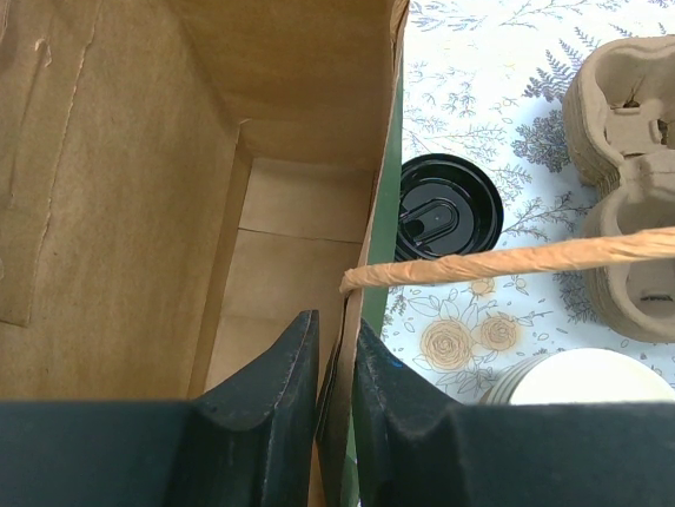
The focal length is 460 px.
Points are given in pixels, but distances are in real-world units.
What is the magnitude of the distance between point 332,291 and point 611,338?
0.701 feet

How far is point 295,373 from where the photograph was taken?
0.09 meters

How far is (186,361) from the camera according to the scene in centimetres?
30.0

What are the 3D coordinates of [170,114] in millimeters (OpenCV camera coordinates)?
(-90, -74, 250)

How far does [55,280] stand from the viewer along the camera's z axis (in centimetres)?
18.0

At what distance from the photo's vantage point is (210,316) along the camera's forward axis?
33.1 cm

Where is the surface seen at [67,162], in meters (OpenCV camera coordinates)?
(-0.107, -0.036, 0.183)

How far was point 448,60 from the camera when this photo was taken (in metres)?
0.43

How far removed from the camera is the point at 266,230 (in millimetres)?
362

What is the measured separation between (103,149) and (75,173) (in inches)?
0.77

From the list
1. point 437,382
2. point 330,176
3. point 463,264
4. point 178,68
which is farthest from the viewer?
point 330,176

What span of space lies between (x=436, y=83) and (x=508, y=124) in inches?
2.92

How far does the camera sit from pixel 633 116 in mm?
359

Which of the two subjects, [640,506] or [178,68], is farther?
[178,68]

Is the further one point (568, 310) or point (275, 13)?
point (568, 310)

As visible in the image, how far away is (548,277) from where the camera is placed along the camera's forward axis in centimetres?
36.1

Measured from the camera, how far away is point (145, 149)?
0.23 m

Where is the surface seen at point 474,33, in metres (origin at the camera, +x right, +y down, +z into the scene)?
(0.127, -0.203, 0.432)

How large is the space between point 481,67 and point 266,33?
0.25 meters

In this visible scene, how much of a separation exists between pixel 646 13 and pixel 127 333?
1.653 feet

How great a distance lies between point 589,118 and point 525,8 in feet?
0.59

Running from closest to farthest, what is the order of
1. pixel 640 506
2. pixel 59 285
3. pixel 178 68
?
pixel 640 506, pixel 59 285, pixel 178 68

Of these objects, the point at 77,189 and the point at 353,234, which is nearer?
the point at 77,189
